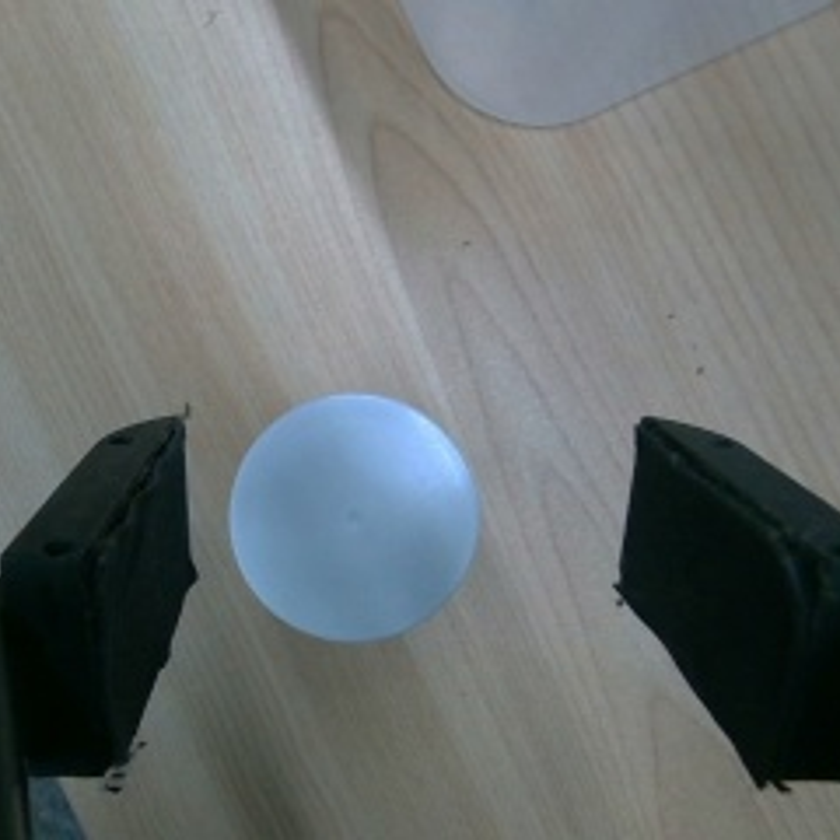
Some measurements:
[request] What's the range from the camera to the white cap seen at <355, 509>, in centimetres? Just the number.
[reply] 12.3
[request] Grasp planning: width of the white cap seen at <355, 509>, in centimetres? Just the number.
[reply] 4.0
